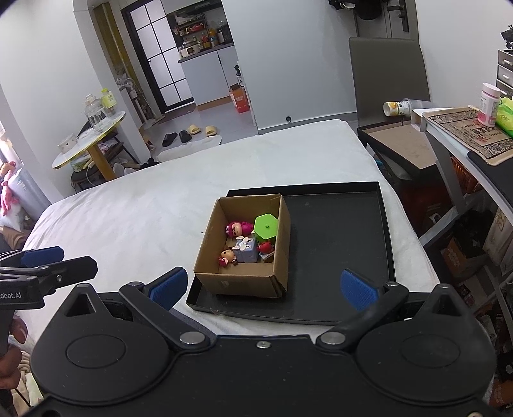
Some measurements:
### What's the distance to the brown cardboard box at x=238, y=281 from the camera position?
425 mm

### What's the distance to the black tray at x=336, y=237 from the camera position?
532 mm

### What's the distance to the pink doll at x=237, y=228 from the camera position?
566 mm

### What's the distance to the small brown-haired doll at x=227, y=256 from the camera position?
523 mm

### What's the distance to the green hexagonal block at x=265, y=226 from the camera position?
505 mm

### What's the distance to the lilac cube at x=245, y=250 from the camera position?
506 mm

